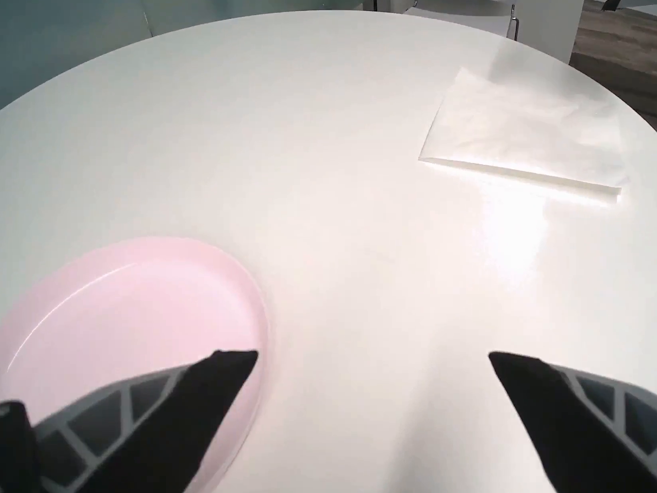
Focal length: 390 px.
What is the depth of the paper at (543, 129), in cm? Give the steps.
Physical size ≈ 17.2 cm
Edge pixels: (437, 113), (620, 142)
Size in pixels = sqrt((620 - 437)^2 + (142 - 113)^2) = 185 px
Depth = focal length * physical size / size in pixels = 390 * 17.2 / 185 = 36.3 cm
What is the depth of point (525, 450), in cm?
17.2
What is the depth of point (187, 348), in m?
0.212
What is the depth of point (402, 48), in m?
0.501
